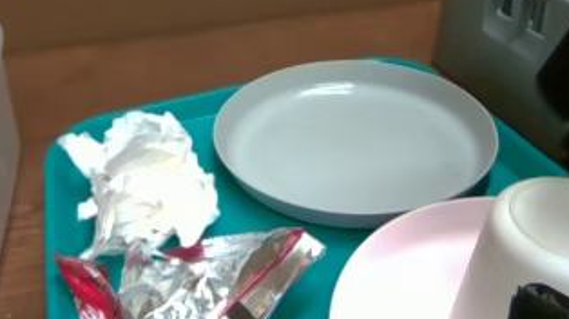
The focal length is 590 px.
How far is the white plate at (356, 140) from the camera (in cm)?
38.9
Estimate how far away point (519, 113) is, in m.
0.424
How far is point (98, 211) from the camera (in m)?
0.322
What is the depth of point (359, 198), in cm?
36.5
